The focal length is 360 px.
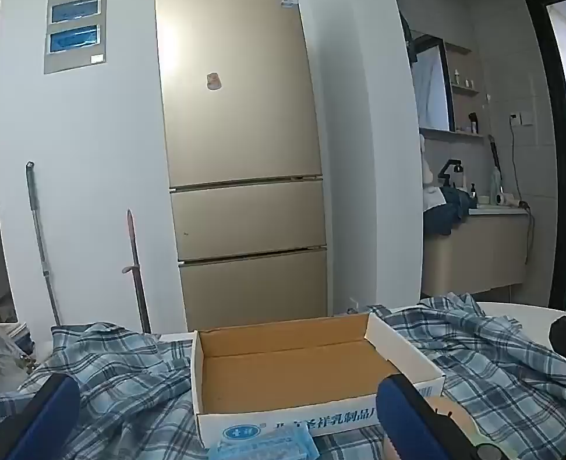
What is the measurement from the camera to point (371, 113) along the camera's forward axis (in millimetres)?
1357

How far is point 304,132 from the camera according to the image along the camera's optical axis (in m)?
1.209

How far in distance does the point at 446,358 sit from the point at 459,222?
1224 millimetres

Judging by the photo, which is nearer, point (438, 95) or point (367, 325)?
point (367, 325)

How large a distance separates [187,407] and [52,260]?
60.28 inches

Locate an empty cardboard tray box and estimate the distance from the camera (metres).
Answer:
[287,375], 0.392 metres

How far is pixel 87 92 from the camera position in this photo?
1.437 meters

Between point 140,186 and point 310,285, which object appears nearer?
point 310,285

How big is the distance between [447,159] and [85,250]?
2030 mm

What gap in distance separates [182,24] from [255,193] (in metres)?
0.654

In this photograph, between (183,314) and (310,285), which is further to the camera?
(183,314)

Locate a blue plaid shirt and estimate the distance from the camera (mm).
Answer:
[124,403], 295 mm

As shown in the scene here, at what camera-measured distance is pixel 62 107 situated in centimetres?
141.1

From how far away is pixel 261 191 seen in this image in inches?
47.02

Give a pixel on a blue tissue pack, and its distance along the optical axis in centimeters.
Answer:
[263, 452], 22.8 centimeters

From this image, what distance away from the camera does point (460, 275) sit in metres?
1.539

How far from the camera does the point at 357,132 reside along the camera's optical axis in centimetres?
147.4

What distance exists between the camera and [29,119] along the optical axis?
53.83 inches

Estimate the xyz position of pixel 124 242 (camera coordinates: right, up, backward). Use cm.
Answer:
(-73.6, -4.8, -156.2)

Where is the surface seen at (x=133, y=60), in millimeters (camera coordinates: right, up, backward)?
(-679, 840, -1476)
